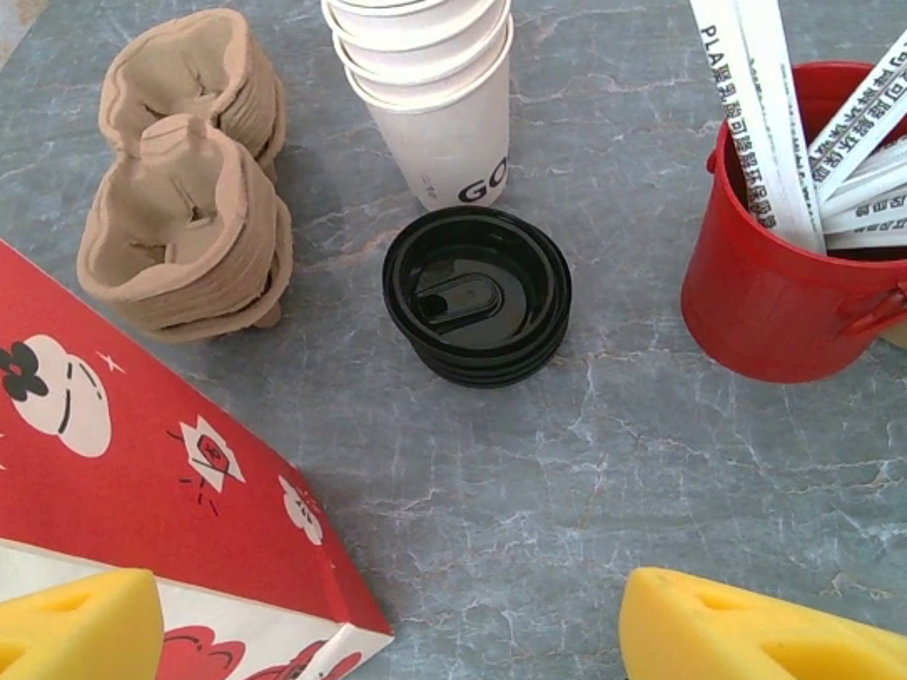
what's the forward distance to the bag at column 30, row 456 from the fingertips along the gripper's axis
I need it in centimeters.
4.8
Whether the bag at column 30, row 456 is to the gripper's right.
No
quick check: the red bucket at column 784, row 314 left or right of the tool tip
right
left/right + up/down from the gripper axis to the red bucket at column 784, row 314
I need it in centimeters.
16.3 right / 3.1 down
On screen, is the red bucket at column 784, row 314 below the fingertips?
No
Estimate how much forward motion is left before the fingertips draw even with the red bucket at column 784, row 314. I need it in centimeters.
17.8
